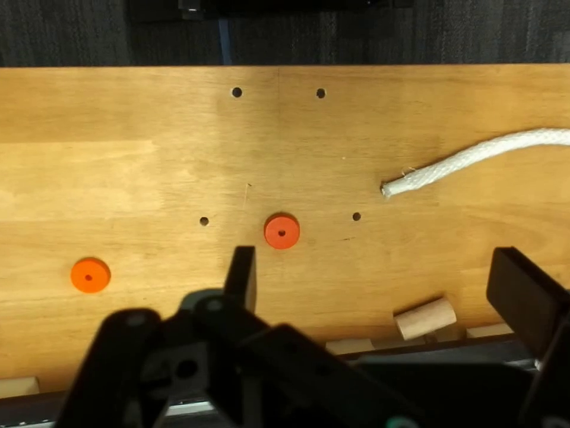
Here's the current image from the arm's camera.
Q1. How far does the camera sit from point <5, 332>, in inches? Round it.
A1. around 19 inches

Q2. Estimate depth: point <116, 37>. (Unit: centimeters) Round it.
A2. around 111 centimeters

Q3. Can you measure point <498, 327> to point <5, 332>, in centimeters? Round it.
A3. around 55 centimeters

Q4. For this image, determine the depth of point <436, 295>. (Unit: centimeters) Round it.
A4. around 50 centimeters

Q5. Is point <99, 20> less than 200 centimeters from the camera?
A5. yes

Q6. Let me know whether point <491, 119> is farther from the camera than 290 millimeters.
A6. yes

